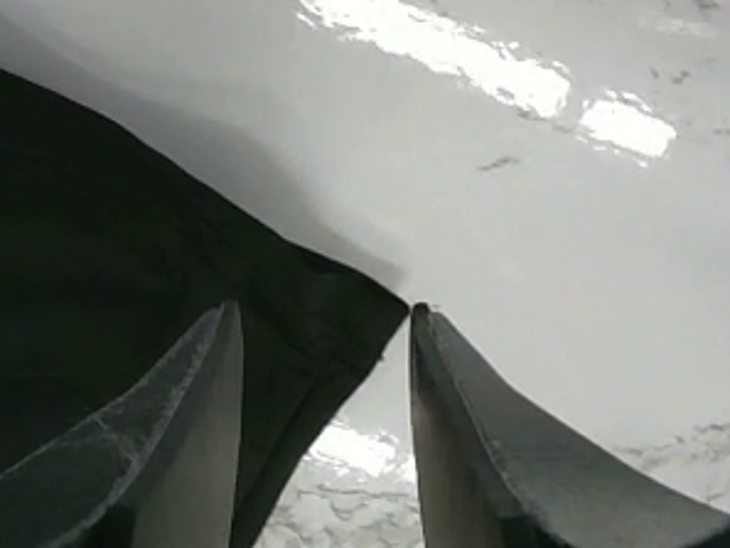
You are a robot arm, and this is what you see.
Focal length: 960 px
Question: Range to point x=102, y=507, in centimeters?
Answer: 7.9 centimeters.

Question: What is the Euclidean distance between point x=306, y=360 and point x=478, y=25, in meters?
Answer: 0.084 meters.

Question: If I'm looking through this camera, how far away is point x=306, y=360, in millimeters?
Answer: 221 millimeters.

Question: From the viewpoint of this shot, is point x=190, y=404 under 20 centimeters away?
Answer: Yes.

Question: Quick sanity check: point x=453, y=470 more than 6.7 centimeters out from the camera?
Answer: Yes.

